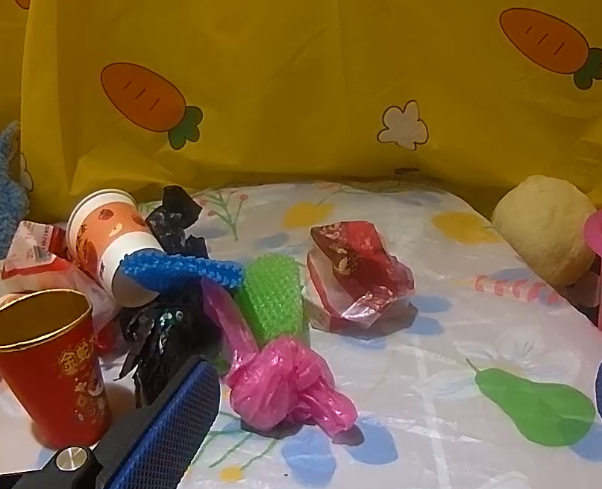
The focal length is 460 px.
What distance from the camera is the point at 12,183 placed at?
0.55 metres

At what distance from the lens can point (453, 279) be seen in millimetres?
395

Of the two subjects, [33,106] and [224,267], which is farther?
[33,106]

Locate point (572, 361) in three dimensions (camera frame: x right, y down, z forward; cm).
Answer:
(18.5, 8.4, 27.3)

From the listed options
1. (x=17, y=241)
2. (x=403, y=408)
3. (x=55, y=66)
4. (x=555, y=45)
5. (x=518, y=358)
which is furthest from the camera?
(x=555, y=45)

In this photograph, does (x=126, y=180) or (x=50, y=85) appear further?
(x=126, y=180)

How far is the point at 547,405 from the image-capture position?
0.24 metres

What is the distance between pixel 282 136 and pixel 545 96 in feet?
1.22

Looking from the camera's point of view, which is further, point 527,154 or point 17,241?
point 527,154

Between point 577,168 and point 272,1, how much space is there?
1.616 feet

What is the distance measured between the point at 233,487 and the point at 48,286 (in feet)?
0.66

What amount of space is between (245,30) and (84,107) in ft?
0.80

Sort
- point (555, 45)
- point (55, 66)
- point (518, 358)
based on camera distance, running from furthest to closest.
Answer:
point (555, 45) > point (55, 66) > point (518, 358)

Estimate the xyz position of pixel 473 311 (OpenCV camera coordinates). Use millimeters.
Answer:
(137, 55, 349)

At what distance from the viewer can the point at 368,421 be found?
25.9 centimetres

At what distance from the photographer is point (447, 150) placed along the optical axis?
1.797 ft

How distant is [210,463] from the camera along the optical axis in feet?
0.79

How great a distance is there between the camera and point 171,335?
27.5 centimetres

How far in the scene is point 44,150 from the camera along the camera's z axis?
0.53 metres

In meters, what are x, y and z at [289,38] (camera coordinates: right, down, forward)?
(-0.021, -0.232, 0.489)

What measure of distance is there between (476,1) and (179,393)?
2.015 feet

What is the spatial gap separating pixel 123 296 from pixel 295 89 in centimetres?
32.0

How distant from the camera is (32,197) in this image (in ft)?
1.89
